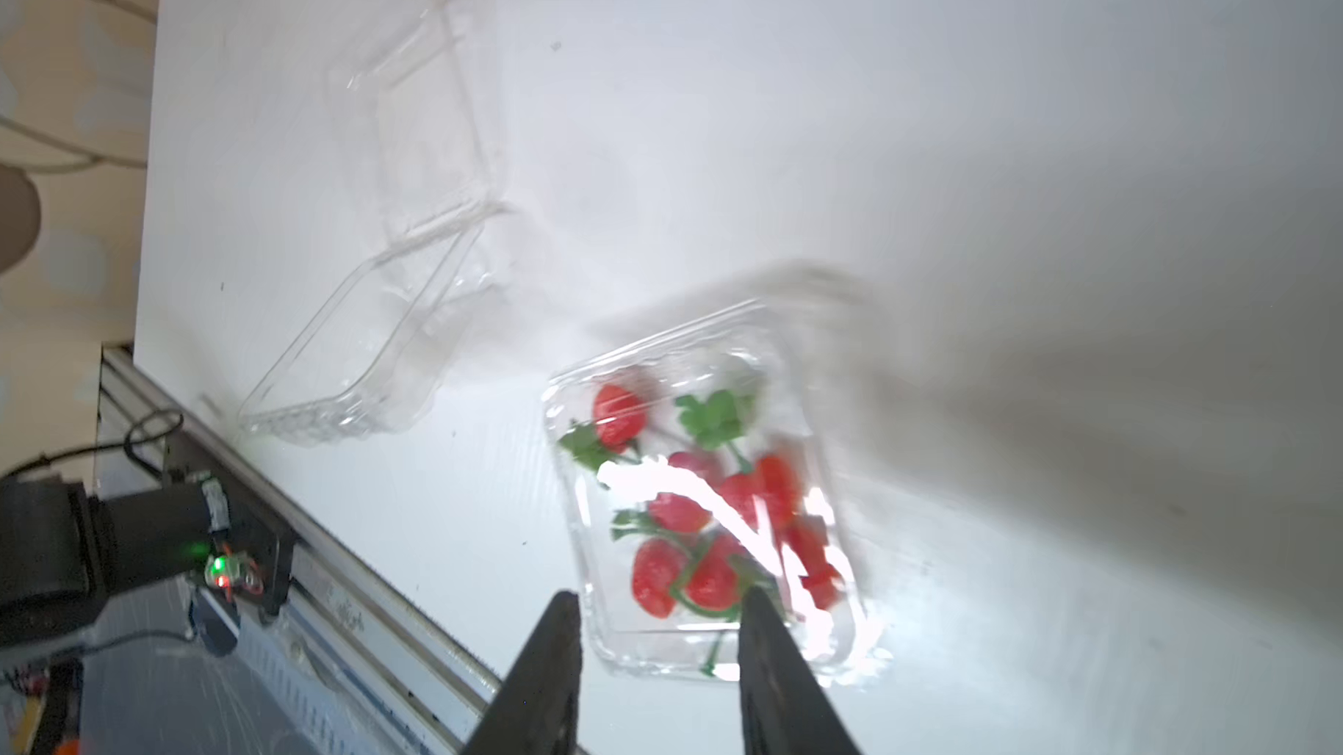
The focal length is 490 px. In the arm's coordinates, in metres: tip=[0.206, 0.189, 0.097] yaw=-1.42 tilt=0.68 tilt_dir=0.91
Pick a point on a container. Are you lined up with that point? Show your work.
Container: at (699, 498)
Where the gripper would land if lowered vertically: (771, 497)
Offset right in the image ≈ -0.027 m
Offset up in the image ≈ -0.004 m
Image right, in the arm's axes = (cos(yaw), sin(yaw)) = (cos(-1.42), sin(-1.42)) = (0.150, -0.989)
Image up, in the arm's axes = (-sin(yaw), cos(yaw)) = (0.989, 0.150)
Move = offset right × image right + offset up × image up = -0.027 × (0.150, -0.989) + (-0.004) × (0.989, 0.150) = (-0.008, 0.026) m
Goal = tip + move = (0.206, 0.189) + (-0.008, 0.026) = (0.198, 0.215) m
Length of the move = √((-0.008)² + 0.026²) = 0.027 m
Lined up (within 0.02 m)? 0.027 ≥ 0.02, so no
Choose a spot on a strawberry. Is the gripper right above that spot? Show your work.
Strawberry: at (660, 562)
Where the gripper would land if lowered vertically: (771, 497)
Offset right in the image ≈ -0.044 m
Offset up in the image ≈ -0.030 m
Image right, in the arm's axes = (cos(yaw), sin(yaw)) = (cos(-1.42), sin(-1.42)) = (0.150, -0.989)
Image up, in the arm's axes = (-sin(yaw), cos(yaw)) = (0.989, 0.150)
Move = offset right × image right + offset up × image up = -0.044 × (0.150, -0.989) + (-0.030) × (0.989, 0.150) = (-0.036, 0.039) m
Goal = tip + move = (0.206, 0.189) + (-0.036, 0.039) = (0.170, 0.228) m
Length of the move = √((-0.036)² + 0.039²) = 0.053 m
Lined up (within 0.02 m)? 0.053 ≥ 0.02, so no
